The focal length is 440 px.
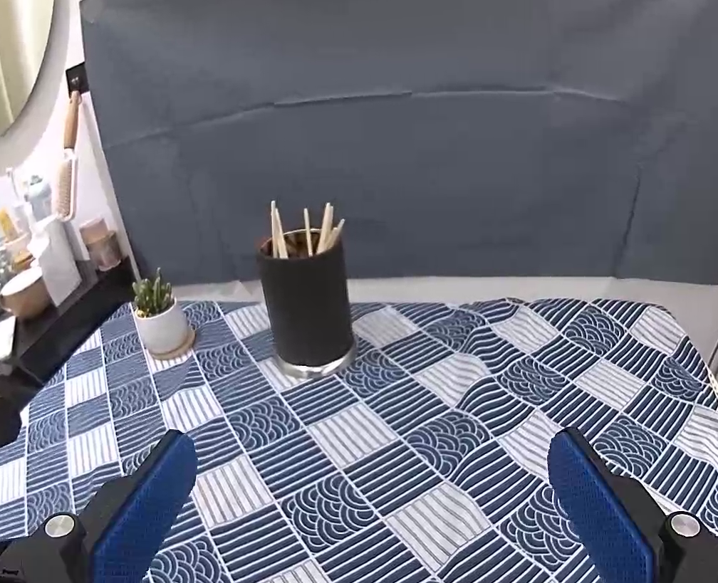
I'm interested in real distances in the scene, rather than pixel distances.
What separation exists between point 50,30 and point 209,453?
33.63 inches

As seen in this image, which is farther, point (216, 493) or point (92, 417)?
point (92, 417)

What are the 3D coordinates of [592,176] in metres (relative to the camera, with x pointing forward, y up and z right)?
(0.596, 0.182, 0.360)

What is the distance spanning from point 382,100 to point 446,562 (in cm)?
58.8

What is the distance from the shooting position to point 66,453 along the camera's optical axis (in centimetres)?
44.6

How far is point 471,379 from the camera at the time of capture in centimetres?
50.3

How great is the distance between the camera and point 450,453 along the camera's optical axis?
0.423m

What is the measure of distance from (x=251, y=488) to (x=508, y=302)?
459 millimetres

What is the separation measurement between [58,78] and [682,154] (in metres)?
1.147

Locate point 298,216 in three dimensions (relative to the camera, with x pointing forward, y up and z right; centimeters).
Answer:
(72.1, 12.6, -10.0)

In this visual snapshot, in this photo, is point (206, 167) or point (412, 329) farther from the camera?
point (206, 167)

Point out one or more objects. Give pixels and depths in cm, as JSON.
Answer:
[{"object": "blue-and-white patterned cloth", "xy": [439, 428], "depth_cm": 45.6}, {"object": "small potted succulent", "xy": [162, 311], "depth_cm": 60.4}, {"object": "black cylindrical holder", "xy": [305, 307], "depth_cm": 51.6}]

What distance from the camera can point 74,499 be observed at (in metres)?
0.382

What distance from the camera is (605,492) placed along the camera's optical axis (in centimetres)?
7.7

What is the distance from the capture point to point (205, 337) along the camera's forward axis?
658 millimetres

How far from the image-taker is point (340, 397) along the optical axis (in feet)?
1.694

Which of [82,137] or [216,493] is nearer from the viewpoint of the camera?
[216,493]

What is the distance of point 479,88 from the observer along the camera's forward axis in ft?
1.864
